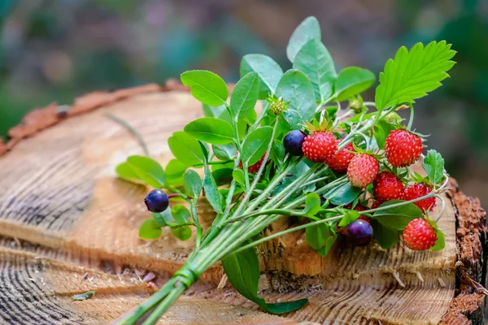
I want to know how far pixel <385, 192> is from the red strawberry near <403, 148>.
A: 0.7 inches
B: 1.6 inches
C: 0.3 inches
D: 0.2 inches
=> A
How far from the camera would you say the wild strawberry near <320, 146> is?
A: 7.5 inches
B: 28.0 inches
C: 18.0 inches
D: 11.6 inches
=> D
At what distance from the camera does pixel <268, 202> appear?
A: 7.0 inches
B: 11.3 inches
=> B
